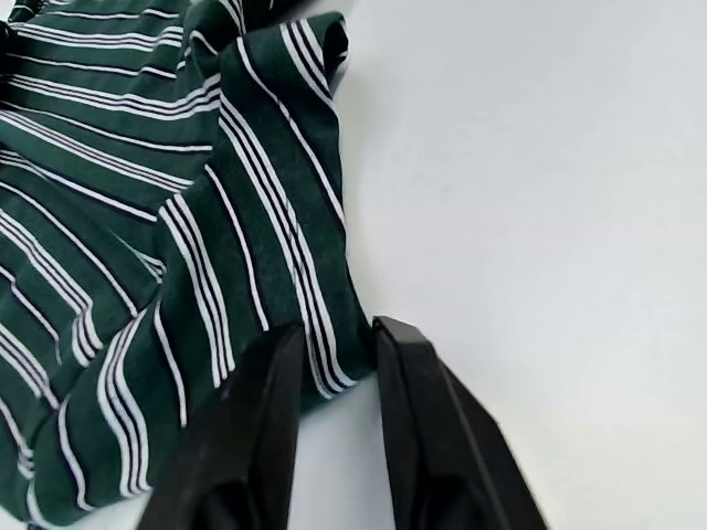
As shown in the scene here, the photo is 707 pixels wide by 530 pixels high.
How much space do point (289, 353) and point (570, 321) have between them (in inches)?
3.21

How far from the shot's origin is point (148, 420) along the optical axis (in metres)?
0.117

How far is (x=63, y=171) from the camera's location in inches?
7.00

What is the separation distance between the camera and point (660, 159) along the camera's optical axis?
0.344 feet

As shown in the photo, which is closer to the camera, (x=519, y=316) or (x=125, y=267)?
(x=519, y=316)

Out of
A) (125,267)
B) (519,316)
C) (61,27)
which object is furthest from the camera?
(61,27)

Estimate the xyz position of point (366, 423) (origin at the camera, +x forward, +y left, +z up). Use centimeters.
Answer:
(10.7, -0.4, -4.4)

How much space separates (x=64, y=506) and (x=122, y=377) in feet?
0.186

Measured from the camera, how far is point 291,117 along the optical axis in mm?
127

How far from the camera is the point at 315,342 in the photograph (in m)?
0.105

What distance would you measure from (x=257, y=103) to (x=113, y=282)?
10.1cm

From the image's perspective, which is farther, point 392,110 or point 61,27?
point 61,27

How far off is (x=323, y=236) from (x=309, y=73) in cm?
6.2

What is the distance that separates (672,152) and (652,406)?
0.079m

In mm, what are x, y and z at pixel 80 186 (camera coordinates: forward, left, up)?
(172, 140, 52)

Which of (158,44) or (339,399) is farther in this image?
(158,44)

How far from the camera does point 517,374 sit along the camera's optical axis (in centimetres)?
9.9

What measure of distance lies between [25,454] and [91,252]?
0.087 m

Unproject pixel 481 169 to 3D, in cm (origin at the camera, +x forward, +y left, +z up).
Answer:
(11.9, -4.6, 4.1)

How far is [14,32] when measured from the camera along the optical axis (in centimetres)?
22.6

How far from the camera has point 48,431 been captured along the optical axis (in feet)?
0.416

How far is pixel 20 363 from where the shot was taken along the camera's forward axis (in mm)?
149

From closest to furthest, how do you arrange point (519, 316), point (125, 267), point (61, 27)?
point (519, 316) → point (125, 267) → point (61, 27)
